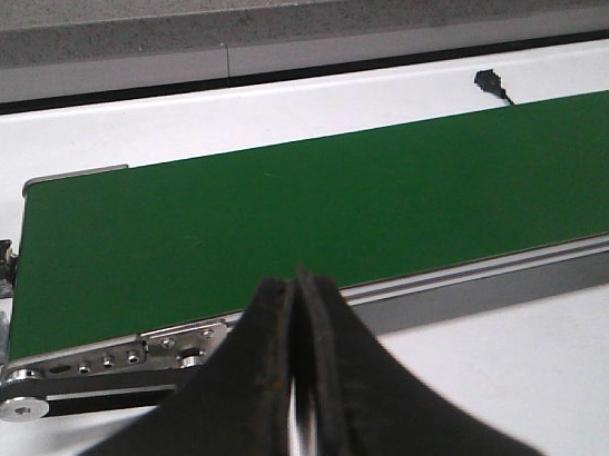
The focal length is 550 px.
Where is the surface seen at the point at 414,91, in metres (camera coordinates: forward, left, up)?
(0.623, -0.126, 0.156)

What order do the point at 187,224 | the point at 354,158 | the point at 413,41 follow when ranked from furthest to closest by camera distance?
the point at 413,41 > the point at 354,158 > the point at 187,224

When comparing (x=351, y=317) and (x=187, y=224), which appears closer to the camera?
(x=351, y=317)

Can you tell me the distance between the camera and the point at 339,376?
0.075 meters

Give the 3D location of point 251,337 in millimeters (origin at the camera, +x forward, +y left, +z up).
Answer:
(85, 8, -17)

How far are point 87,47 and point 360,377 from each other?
559 mm

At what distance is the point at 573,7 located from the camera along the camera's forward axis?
64.8 cm

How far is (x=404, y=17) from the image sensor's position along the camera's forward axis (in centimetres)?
60.6

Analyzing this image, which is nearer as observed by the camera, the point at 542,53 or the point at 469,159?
the point at 469,159

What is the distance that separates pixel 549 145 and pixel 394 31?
0.783 ft

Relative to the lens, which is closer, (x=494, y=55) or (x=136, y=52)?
(x=136, y=52)

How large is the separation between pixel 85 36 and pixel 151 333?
341 millimetres

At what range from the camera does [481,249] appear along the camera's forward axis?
39.0 cm

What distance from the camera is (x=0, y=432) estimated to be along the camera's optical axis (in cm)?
36.9

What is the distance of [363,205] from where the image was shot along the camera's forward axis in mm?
415

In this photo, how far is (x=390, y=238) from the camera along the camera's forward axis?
0.394m

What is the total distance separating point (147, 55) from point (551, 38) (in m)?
0.503

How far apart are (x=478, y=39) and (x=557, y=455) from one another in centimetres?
47.3

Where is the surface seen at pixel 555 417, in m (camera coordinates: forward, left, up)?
(0.391, -0.170, -0.128)

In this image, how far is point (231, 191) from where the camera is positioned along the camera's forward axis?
42.1 centimetres

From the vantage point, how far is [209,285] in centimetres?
36.5

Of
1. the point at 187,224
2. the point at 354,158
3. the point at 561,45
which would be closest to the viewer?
the point at 187,224

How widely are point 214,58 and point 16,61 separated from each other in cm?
19.8
